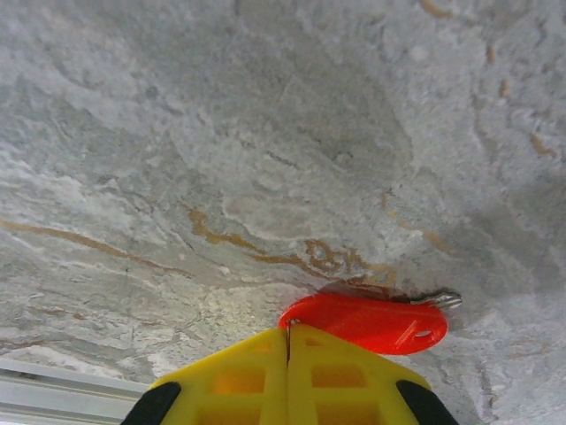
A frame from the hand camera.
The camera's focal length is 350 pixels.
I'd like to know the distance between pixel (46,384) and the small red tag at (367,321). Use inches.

5 inches

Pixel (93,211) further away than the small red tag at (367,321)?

no

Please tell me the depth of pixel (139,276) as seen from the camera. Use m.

0.08 metres

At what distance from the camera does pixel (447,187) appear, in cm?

7 centimetres

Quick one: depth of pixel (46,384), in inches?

5 inches

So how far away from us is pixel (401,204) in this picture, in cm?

7 centimetres

